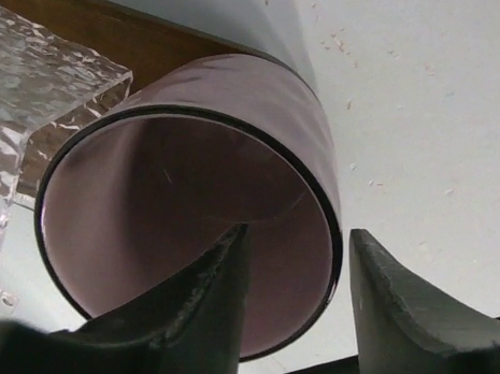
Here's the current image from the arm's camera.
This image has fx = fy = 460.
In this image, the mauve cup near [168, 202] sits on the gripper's left.
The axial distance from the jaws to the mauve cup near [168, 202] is 4.0 cm.
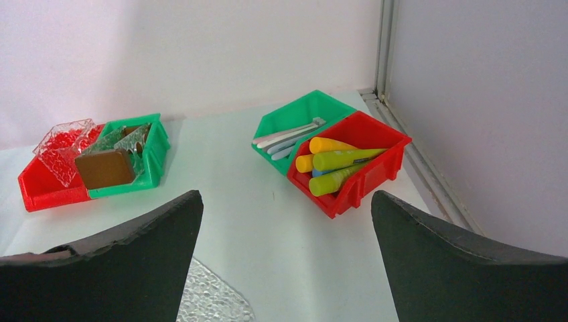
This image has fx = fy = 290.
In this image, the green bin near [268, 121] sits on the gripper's left.
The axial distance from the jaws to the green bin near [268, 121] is 34.6 cm.
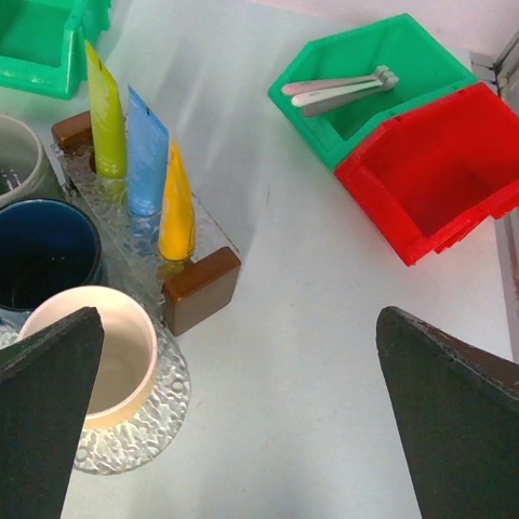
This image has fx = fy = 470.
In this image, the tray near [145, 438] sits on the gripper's left.
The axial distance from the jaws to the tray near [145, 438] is 3.5 cm.
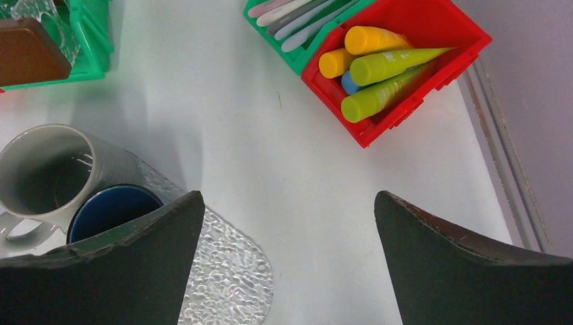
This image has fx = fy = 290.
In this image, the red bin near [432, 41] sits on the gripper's right.
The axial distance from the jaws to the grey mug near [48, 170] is 11.4 cm.
